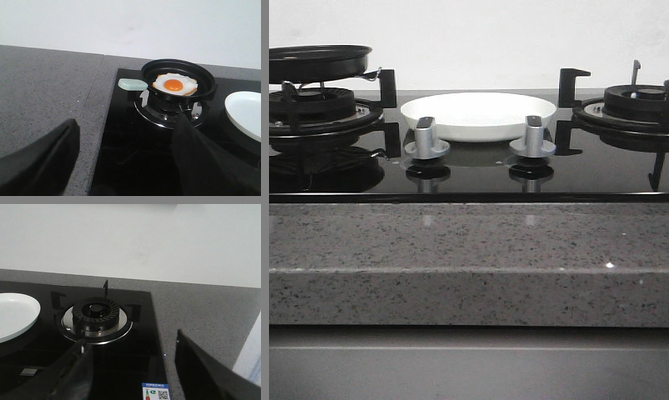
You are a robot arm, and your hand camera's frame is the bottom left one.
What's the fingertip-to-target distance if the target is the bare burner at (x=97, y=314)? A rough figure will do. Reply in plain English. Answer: Distance from the claw tips to the bare burner at (x=97, y=314) is estimated at 35 cm.
